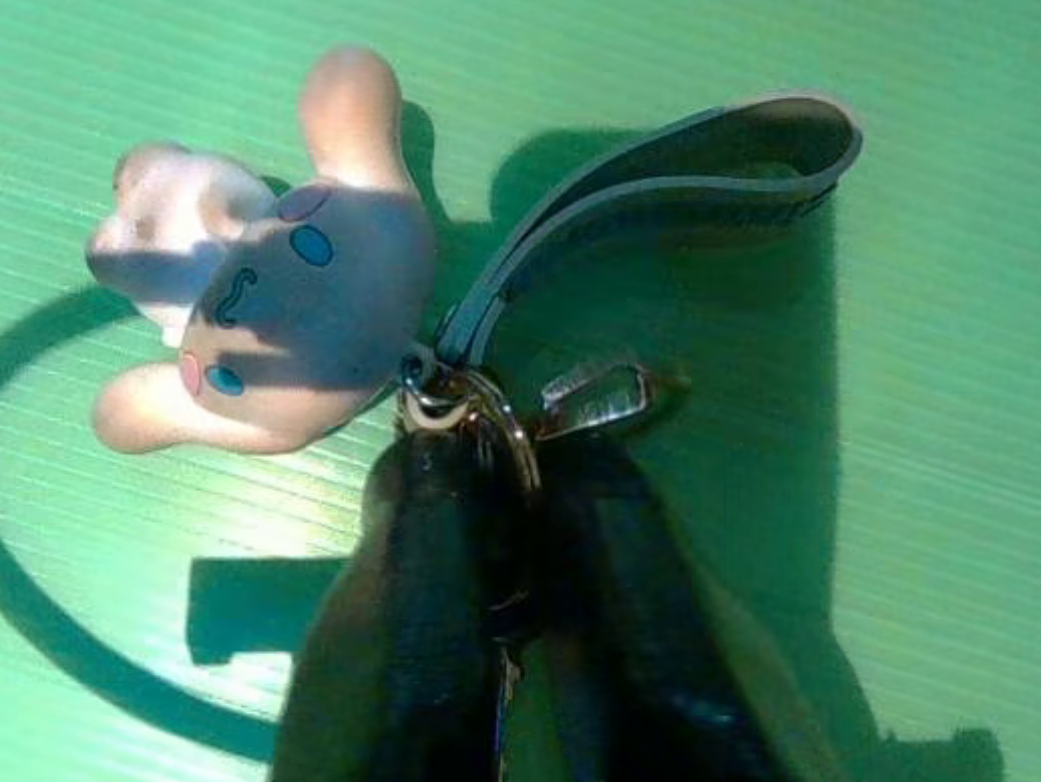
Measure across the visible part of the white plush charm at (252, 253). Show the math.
Real span ≈ 4.3 cm
Edge pixels: (87, 263), (432, 243)
Apparent span = √((432 − 87)² + (263 − 243)²) = 346 px
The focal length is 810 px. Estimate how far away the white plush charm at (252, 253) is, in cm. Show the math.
Distance = focal length × real span / apparent span = 810 × 4.3 / 346 = 10.1 cm
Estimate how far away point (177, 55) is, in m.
0.10
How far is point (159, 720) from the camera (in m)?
0.10
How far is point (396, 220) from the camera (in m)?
0.10
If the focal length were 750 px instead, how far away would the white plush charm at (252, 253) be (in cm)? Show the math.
Distance = focal length × real span / apparent span = 750 × 4.3 / 346 = 9.3 cm
